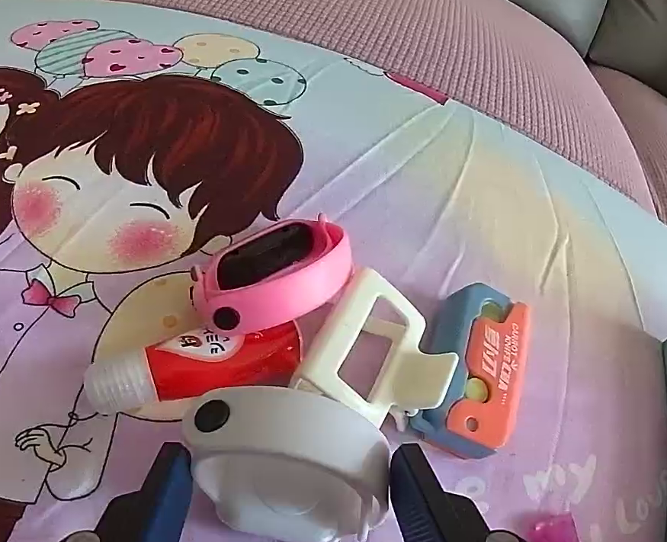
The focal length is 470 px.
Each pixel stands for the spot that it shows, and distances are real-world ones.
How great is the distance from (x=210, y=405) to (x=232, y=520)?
4.3 cm

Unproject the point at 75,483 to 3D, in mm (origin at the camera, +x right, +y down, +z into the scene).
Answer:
(-82, 66, 122)

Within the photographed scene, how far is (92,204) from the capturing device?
186 millimetres

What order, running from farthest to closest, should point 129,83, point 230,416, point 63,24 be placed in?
point 63,24 → point 129,83 → point 230,416

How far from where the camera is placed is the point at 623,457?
18.5 centimetres

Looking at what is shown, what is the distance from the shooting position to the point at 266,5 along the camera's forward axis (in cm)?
38.2

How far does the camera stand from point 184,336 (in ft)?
0.49

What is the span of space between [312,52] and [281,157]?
0.452 feet

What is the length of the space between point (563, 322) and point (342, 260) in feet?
0.44

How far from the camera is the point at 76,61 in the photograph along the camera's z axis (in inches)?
9.59

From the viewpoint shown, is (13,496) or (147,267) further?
(147,267)

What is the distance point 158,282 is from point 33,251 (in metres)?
0.06

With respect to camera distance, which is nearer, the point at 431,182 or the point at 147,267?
the point at 147,267

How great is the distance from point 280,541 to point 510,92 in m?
0.41

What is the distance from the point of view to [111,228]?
0.18 meters

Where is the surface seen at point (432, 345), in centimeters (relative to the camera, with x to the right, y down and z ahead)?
(3.9, 2.9, 18.1)

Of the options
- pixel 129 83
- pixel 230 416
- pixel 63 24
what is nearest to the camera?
pixel 230 416

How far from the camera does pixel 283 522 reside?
11.9cm

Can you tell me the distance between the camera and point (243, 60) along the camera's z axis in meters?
0.28

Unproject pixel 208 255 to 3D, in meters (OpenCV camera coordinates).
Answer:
(-0.051, -0.007, 0.188)

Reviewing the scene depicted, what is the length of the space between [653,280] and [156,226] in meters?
0.31

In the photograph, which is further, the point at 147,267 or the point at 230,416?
the point at 147,267

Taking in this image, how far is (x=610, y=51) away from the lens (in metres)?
0.73
